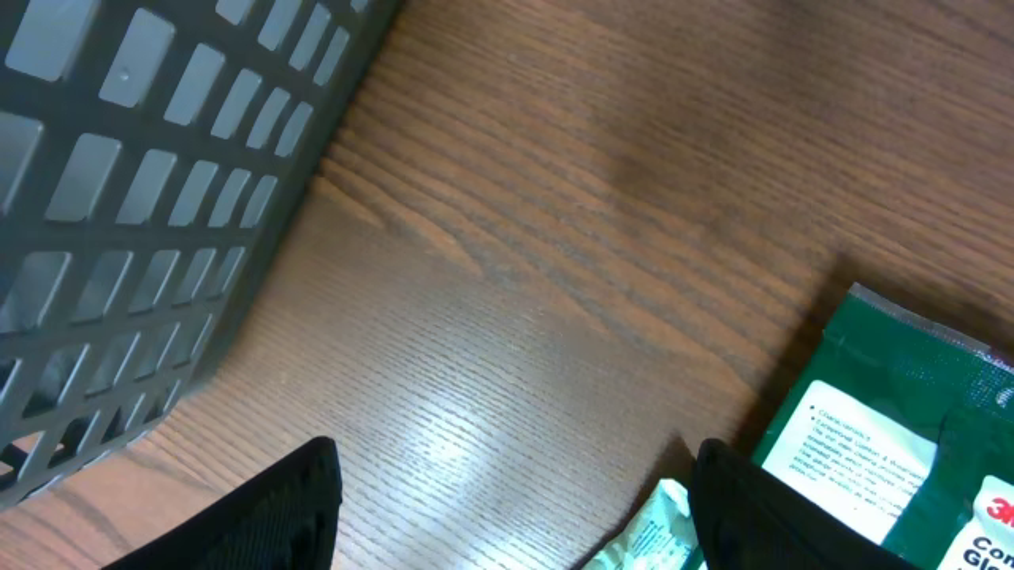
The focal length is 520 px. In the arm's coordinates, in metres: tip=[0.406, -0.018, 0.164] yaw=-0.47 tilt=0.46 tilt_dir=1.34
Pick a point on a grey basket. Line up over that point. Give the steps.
Grey basket: at (175, 97)
Where the gripper would land: (548, 347)
Error right in the picture ≈ -0.108 m
Error up in the picture ≈ 0.090 m
Picture right, in the arm's axes = (cos(yaw), sin(yaw)) = (cos(-0.47), sin(-0.47)) = (0.892, -0.453)
Picture up, in the arm's axes = (-sin(yaw), cos(yaw)) = (0.453, 0.892)
Move = error right × picture right + error up × picture up = -0.108 × (0.892, -0.453) + 0.090 × (0.453, 0.892) = (-0.056, 0.129) m
Goal = tip + move = (0.406, -0.018) + (-0.056, 0.129) = (0.350, 0.111) m
Length of the move = √((-0.056)² + 0.129²) = 0.141 m
Lined up before the move (within 0.02 m)? 0.141 ≥ 0.02, so no
